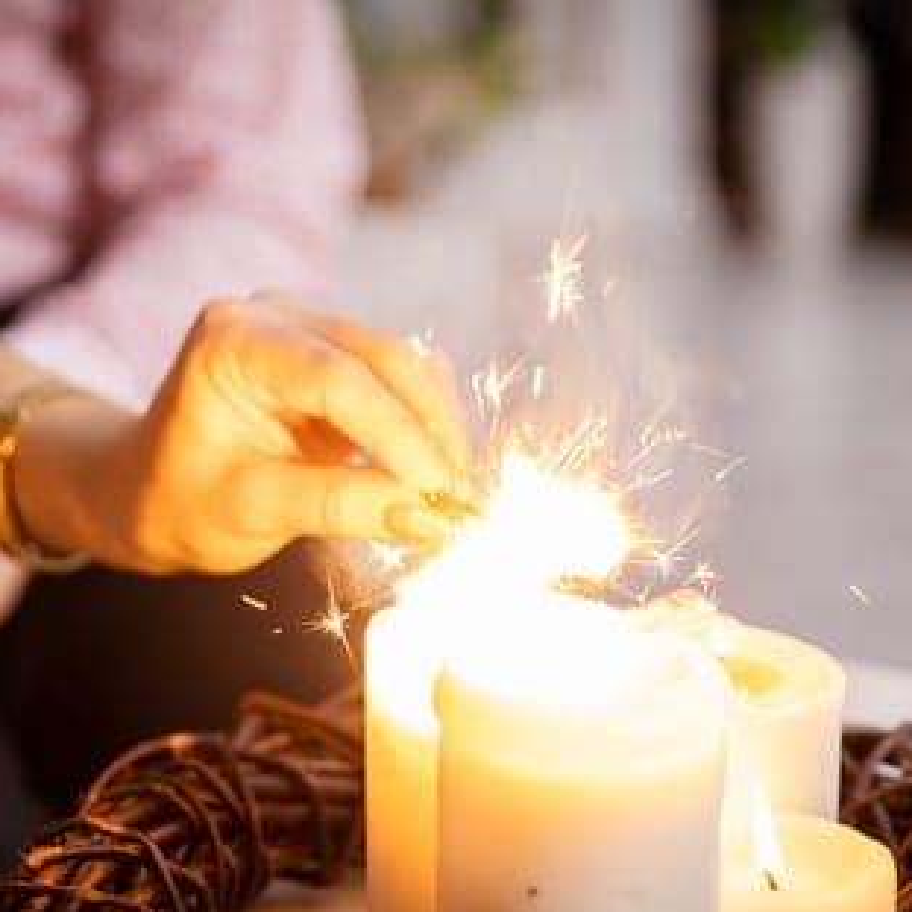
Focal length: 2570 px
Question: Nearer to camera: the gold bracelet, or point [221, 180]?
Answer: the gold bracelet

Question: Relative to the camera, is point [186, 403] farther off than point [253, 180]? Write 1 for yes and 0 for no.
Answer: 0

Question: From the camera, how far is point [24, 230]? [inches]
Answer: ~43.3 inches

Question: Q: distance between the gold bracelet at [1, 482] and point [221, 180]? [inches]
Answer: ~11.8 inches

